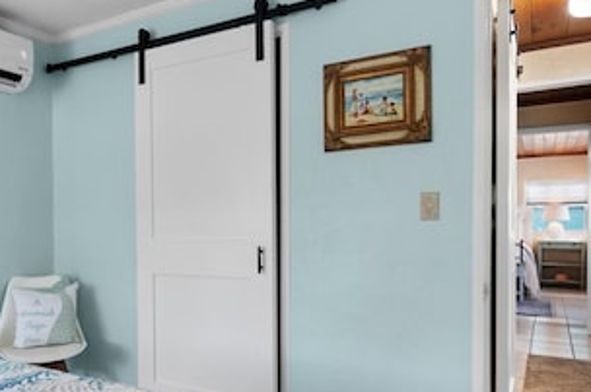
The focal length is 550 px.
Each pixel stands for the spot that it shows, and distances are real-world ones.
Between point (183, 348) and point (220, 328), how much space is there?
0.28 meters

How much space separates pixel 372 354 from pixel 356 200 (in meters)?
0.69

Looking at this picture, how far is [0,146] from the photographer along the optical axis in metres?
2.97

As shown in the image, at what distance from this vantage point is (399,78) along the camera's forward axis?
8.33ft

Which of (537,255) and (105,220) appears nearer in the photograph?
(105,220)

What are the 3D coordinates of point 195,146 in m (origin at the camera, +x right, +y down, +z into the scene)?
(-0.55, -0.26, 2.91)

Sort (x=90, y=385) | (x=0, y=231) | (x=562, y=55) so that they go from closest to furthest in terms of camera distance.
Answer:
(x=90, y=385) → (x=0, y=231) → (x=562, y=55)

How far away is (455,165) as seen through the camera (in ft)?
7.99

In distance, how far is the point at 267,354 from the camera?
2675mm

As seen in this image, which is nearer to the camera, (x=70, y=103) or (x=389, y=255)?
(x=389, y=255)

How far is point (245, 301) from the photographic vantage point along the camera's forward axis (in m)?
2.75

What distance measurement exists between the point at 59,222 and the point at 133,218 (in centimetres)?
60

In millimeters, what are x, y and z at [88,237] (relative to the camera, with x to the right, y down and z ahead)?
(-1297, 259, 3222)

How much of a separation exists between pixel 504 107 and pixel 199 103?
1427 millimetres

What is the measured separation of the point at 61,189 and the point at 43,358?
1137mm

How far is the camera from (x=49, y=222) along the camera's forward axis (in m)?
3.28

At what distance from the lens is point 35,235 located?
3177 millimetres

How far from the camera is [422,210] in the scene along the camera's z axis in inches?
97.4

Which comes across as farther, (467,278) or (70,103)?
(70,103)

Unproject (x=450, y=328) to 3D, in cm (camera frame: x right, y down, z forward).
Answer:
(62, 56, 240)

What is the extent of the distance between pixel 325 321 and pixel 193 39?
5.27 feet

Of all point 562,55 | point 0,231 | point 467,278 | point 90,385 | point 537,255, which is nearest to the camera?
point 90,385

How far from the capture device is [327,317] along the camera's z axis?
2603 mm
